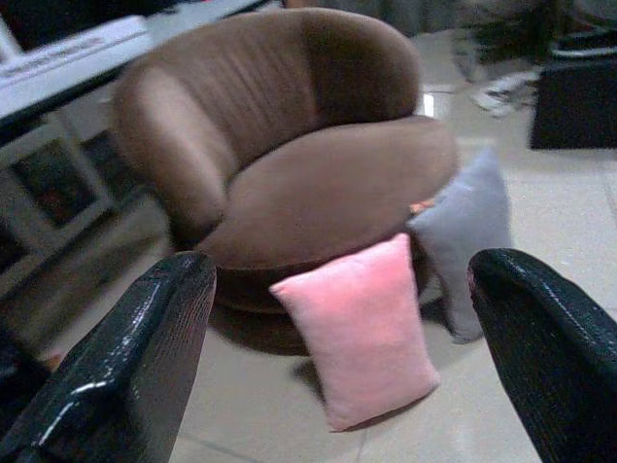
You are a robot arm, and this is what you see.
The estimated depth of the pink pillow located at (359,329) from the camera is 28 inches.
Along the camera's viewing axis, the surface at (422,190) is 33 inches out.
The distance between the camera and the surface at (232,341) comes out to 43 inches.
